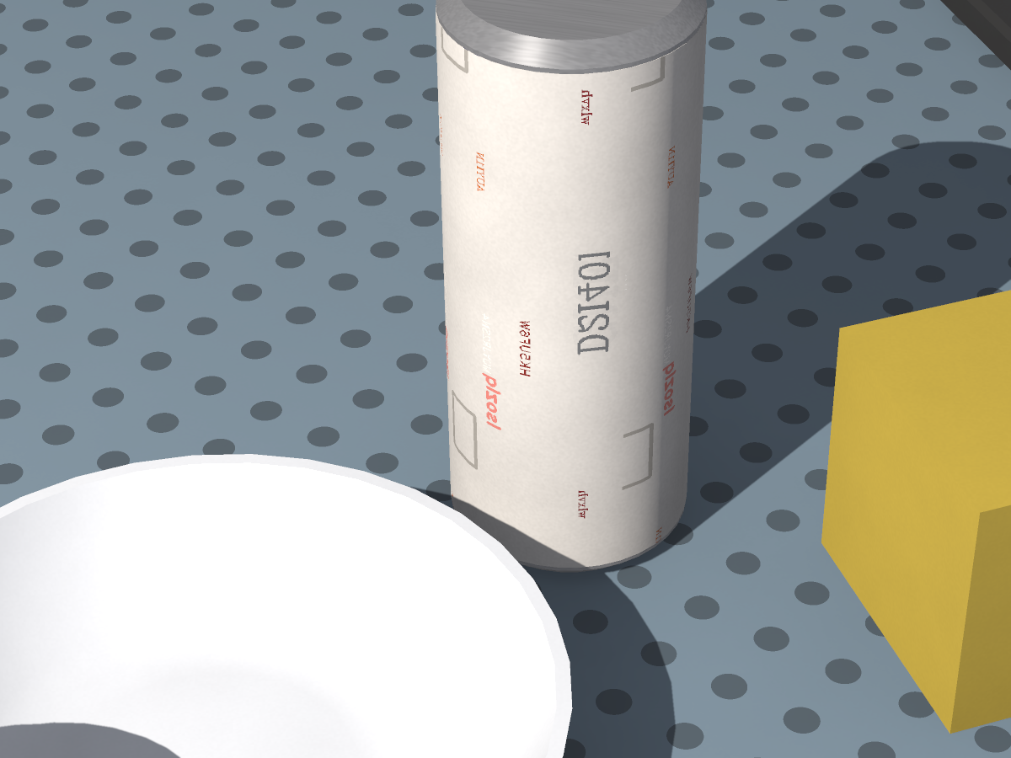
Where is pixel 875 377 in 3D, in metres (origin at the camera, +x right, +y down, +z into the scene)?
(0.075, 0.000, 0.516)

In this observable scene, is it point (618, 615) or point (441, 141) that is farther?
point (618, 615)

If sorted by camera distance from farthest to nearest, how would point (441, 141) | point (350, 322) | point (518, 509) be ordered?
point (350, 322) > point (518, 509) > point (441, 141)

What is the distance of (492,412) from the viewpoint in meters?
0.533

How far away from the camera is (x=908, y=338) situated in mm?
526

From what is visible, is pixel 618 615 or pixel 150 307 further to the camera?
pixel 150 307

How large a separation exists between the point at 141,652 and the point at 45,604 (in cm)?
2.2

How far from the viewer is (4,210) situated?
674mm

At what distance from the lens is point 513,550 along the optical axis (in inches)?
21.78

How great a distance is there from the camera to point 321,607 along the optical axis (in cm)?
53.7

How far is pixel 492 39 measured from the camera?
481 millimetres

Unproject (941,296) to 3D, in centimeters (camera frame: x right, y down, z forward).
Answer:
(11.0, -2.1, 63.8)

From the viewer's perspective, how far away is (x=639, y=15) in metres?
0.484

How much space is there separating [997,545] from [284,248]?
0.237 meters

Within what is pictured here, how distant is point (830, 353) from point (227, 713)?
18.5 centimetres

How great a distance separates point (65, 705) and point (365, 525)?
2.85 inches

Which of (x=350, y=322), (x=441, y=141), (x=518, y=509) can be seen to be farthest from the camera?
(x=350, y=322)

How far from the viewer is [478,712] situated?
0.507 meters

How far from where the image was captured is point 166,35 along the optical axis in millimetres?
746

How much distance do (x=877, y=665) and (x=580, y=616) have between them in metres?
0.064

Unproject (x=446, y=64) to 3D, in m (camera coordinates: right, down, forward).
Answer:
(-0.012, -0.061, 0.494)

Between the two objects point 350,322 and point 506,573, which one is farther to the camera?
point 350,322

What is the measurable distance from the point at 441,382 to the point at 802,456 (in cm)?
8.9
